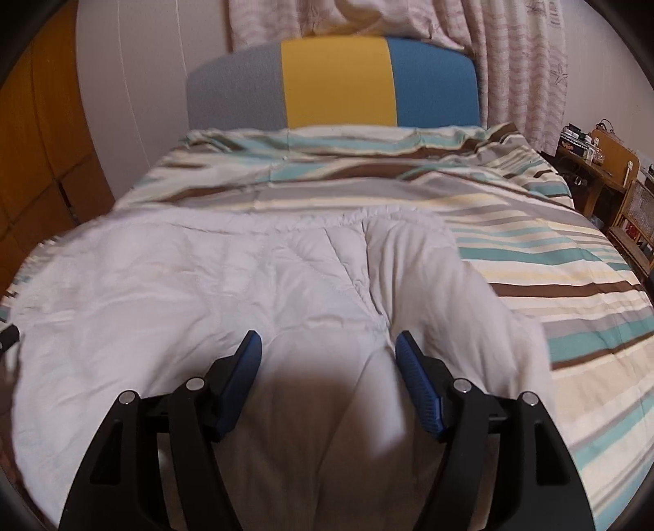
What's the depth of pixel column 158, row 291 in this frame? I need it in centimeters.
11.4 cm, roughly.
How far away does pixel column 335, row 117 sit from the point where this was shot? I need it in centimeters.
Close to 73.2 cm.
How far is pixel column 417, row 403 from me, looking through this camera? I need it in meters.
The depth is 0.073 m.
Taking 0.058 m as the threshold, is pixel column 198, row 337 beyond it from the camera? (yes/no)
Yes.
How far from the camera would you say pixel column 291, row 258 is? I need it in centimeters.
It's roughly 15.8 cm from the lens.
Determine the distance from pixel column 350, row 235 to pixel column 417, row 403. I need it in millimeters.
About 121 mm.
